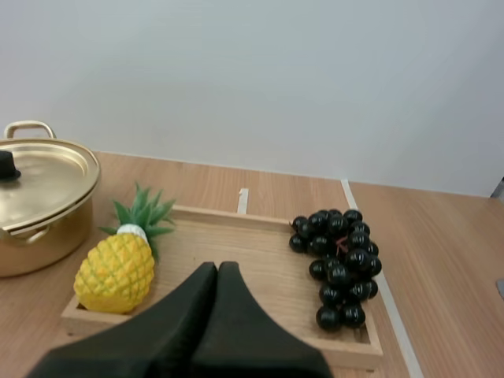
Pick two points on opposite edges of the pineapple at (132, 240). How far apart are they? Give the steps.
Actual size ≈ 12.5 cm
Endpoints: (98, 311), (156, 194)
Size in pixels = sqrt((156 - 98)^2 + (311 - 194)^2) = 131 px
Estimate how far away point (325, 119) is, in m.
0.460
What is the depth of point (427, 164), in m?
0.493
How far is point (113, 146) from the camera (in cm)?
50.3
